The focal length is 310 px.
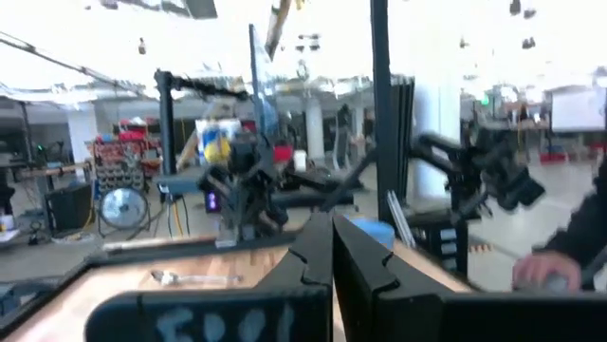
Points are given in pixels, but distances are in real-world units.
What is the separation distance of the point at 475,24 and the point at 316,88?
6.840ft

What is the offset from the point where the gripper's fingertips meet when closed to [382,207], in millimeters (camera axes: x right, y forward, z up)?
(181, 659, -65)

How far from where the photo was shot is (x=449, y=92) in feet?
12.249

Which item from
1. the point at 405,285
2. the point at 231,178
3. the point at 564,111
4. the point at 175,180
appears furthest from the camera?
the point at 564,111

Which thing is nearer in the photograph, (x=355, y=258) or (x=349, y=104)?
(x=355, y=258)

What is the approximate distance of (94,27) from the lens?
3.493m

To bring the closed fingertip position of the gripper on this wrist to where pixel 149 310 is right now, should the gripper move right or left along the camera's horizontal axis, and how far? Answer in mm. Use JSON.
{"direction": "left", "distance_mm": 28}

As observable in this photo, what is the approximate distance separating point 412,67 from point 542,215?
2.184 m

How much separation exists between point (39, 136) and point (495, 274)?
15.410 feet

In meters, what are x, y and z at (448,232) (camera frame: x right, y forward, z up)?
(0.390, 0.840, -0.160)

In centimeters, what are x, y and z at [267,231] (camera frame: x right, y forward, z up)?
(-8.0, 64.5, -12.0)

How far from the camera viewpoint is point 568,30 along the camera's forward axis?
134.62 inches

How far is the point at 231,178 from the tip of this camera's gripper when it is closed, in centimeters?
51.8

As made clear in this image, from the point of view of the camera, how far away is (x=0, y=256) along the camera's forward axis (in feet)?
8.390

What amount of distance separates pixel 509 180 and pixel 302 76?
11.139 feet

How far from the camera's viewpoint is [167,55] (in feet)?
12.025

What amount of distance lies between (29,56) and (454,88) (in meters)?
4.950

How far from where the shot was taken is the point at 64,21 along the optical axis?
11.281ft

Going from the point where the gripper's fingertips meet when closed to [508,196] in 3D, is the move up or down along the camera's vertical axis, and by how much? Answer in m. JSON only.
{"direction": "down", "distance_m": 0.034}

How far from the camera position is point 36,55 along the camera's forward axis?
344.6cm

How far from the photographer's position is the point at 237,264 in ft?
1.681

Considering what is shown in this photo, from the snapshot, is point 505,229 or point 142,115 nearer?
point 505,229

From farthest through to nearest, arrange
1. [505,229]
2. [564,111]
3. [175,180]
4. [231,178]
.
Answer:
[564,111] → [505,229] → [175,180] → [231,178]

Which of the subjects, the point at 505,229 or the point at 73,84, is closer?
the point at 505,229

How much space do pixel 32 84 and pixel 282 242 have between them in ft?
14.573

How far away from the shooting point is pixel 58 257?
2.460 m

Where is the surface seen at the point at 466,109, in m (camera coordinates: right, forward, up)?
(2.026, 3.869, 0.811)
